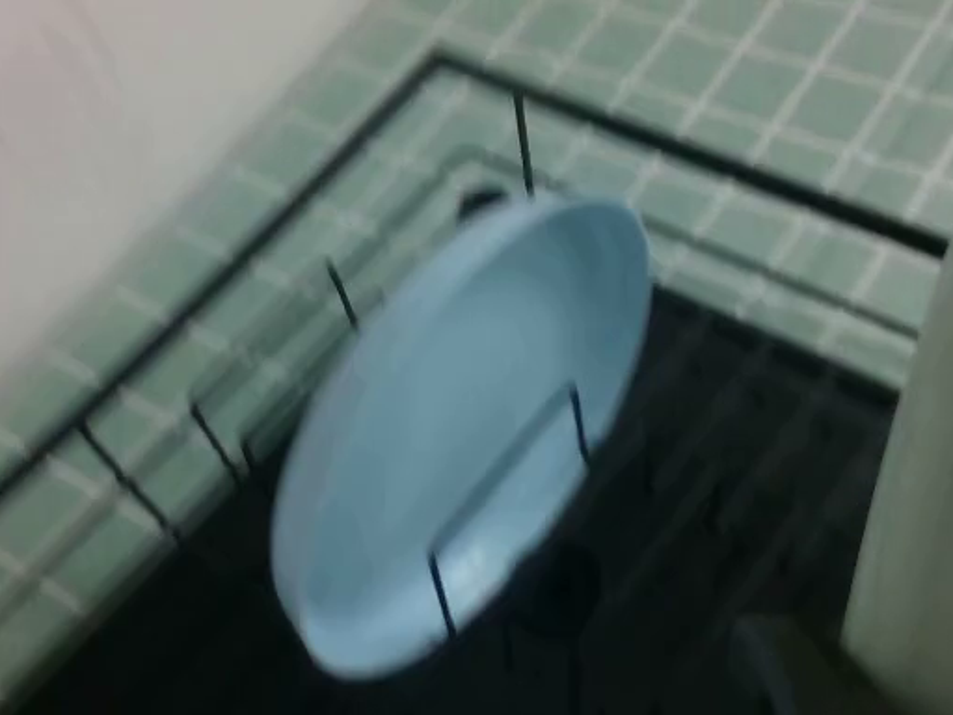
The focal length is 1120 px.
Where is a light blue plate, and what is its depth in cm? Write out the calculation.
Position in the image: (527, 308)
Opposite edges: (309, 648), (607, 202)
Apparent size = sqrt((607 - 309)^2 + (648 - 202)^2) = 536 px
True size ≈ 16.7 cm
Distance = focal length * true size / apparent size = 1120 * 16.7 / 536 = 34.9 cm
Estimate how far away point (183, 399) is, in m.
0.538
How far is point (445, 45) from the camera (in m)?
0.607
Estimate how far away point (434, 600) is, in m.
0.410
